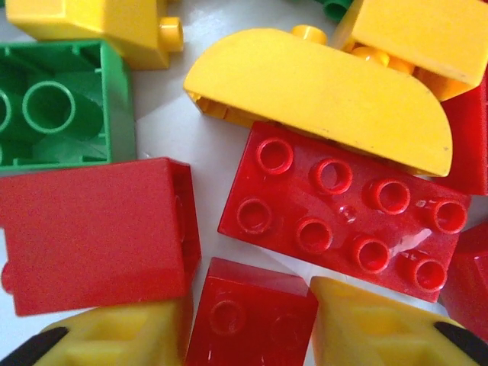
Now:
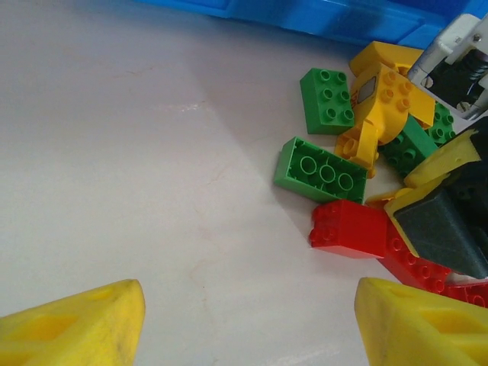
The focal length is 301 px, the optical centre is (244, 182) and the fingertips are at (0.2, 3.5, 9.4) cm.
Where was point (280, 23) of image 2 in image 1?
out of view
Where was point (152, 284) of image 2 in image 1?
out of view
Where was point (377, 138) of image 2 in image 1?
out of view
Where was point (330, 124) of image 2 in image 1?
out of view
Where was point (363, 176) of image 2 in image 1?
[96, 67]
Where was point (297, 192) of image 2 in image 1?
out of view
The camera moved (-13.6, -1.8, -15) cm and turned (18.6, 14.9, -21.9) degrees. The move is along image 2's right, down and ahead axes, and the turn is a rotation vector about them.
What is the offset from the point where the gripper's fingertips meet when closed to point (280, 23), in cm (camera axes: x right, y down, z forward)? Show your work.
In image 1: out of view, so can't triangulate
Estimated depth ≈ 21.9 cm
Right of the camera ≈ 2.7 cm
Down from the camera ≈ -11.7 cm
From the fingertips = (right, down, depth) - fingertips = (2.7, -11.7, 21.9) - (0.2, 3.5, 9.4) = (2.5, -15.2, 12.5) cm
Between the fingers? no
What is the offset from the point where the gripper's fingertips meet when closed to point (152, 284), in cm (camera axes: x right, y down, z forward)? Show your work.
In image 1: out of view, so can't triangulate
Estimated depth ≈ 17.7 cm
Right of the camera = (x - centre x) · depth / focal length = (152 - 244) · 17.7 / 301 = -5.4 cm
Down from the camera = (y - centre y) · depth / focal length = (284 - 182) · 17.7 / 301 = 6.0 cm
From the fingertips = (right, down, depth) - fingertips = (-5.4, 6.0, 17.7) - (0.2, 3.5, 9.4) = (-5.6, 2.5, 8.3) cm
Between the fingers? no
